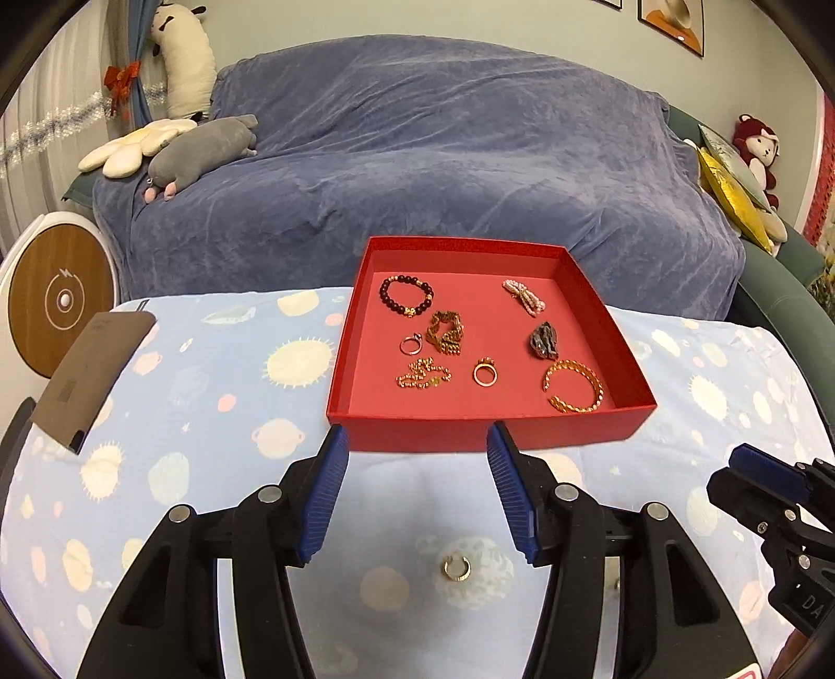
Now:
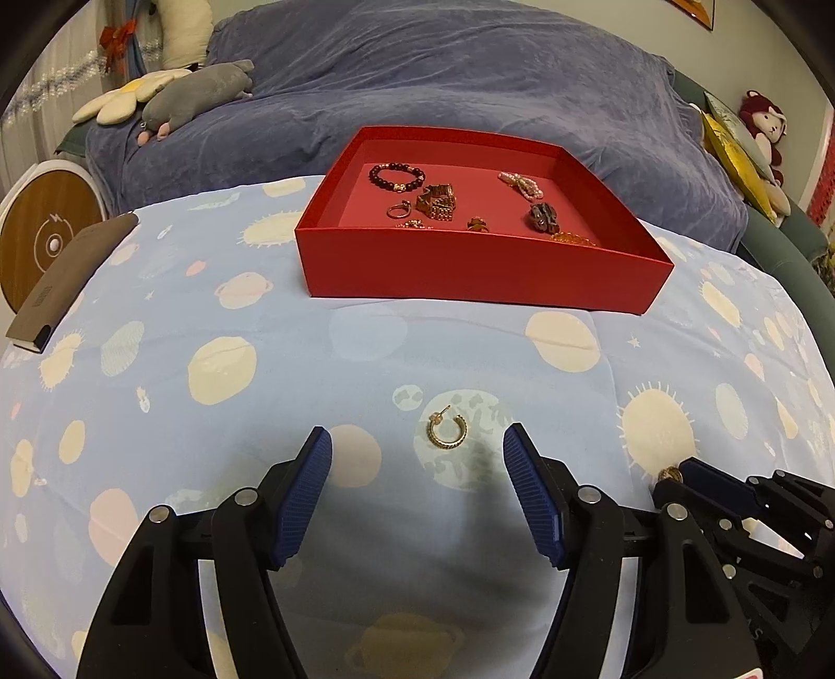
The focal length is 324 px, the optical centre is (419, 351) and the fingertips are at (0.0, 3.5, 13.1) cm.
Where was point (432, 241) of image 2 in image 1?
[446, 426]
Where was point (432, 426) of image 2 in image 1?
[445, 565]
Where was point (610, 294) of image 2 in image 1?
[597, 435]
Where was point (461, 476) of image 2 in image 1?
[466, 598]
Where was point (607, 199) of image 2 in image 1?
[605, 318]
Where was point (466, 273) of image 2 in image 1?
[474, 440]
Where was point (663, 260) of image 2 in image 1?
[647, 403]
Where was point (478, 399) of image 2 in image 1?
[480, 544]
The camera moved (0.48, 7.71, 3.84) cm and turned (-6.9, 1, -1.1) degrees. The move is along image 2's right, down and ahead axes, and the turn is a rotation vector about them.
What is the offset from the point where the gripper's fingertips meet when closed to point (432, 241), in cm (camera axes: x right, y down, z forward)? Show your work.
In image 1: (446, 426)
Lens distortion: small
With the camera's turn undone = (446, 426) rotated by (6.9, -1, 1.1) degrees = (439, 386)
Parallax in y = 386 - 241 = 145 px
Pixels from centre = 386 - 351 = 35 px
Depth = (focal length · move down - pixels from centre · move ahead) / parallax = (324 · 7.71 - 35 · 3.84) / 145 = (2498.04 - 134.4) / 145 = 2363.64 / 145 = 16.3 cm
Right of the camera ≈ 0.7 cm
Down from the camera ≈ -5.8 cm
From the fingertips = (right, down, depth) - fingertips = (0.7, -5.8, 16.3) - (0.0, 3.5, 13.1) = (0.7, -9.3, 3.2) cm
Between the fingers? no
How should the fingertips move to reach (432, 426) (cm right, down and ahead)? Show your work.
In image 1: (445, 565)
Lens distortion: too large to triangulate
Depth by eye ≈ 14.3 cm
Right of the camera = (x - centre x) · depth / focal length = (432 - 419) · 14.3 / 324 = 0.6 cm
Down from the camera = (y - centre y) · depth / focal length = (426 - 351) · 14.3 / 324 = 3.3 cm
From the fingertips = (right, down, depth) - fingertips = (0.6, 3.3, 14.3) - (0.0, 3.5, 13.1) = (0.6, -0.2, 1.2) cm
Between the fingers? maybe
